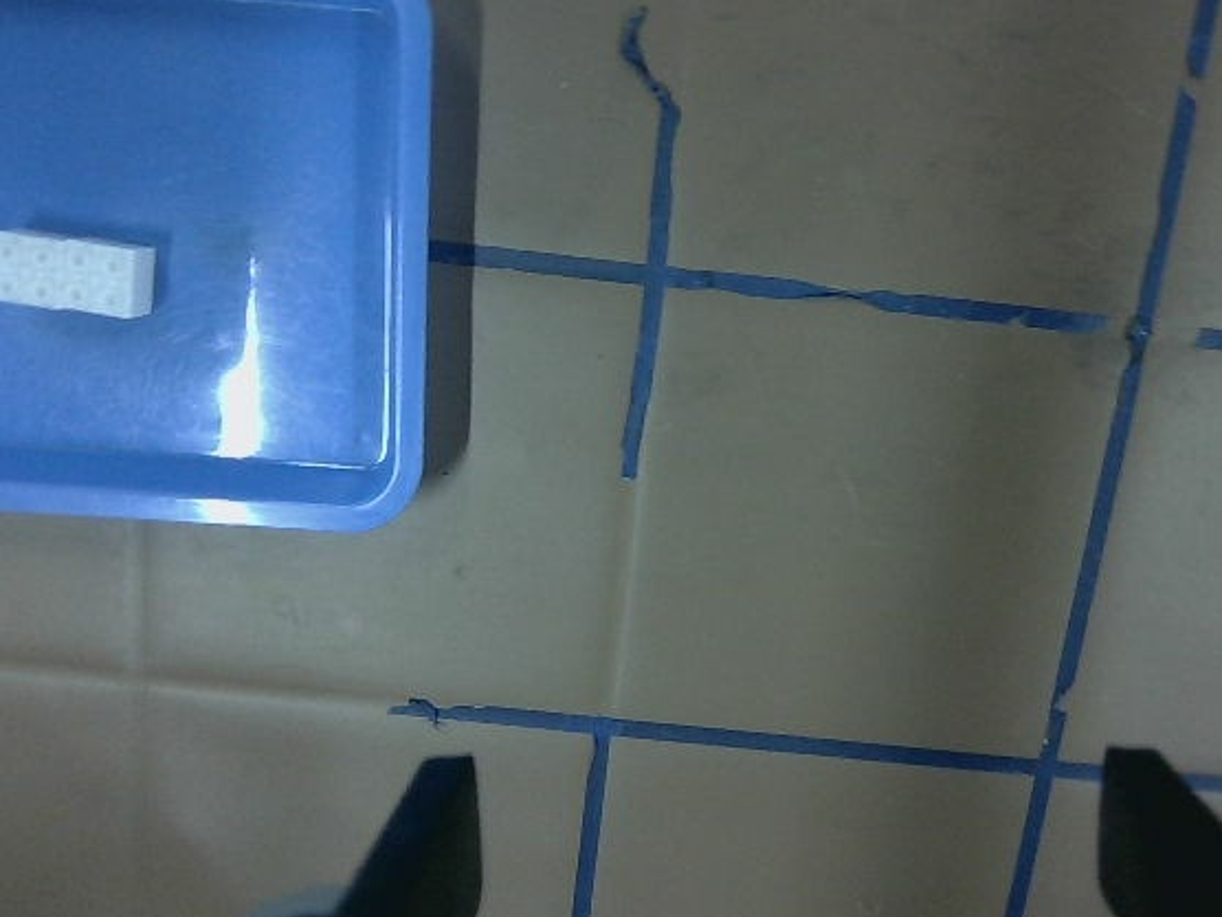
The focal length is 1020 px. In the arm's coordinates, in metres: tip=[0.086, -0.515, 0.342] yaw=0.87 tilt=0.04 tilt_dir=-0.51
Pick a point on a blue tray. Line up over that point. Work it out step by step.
Blue tray: pixel (216, 86)
Going straight down, the gripper lands at: (727, 414)
Offset right in the picture ~ -0.234 m
Offset up in the picture ~ 0.160 m
Picture right, in the arm's axes = (cos(yaw), sin(yaw)) = (cos(0.87), sin(0.87)) = (0.645, 0.764)
Picture up, in the arm's axes = (-sin(yaw), cos(yaw)) = (-0.764, 0.645)
Move = offset right * picture right + offset up * picture up = -0.234 * (0.645, 0.764) + 0.160 * (-0.764, 0.645) = (-0.273, -0.076) m
Goal = tip + move = (0.086, -0.515) + (-0.273, -0.076) = (-0.187, -0.591) m
Length of the move = sqrt((-0.273)**2 + (-0.076)**2) = 0.283 m
Already lined up (within 0.02 m)? 0.283 >= 0.02, so no
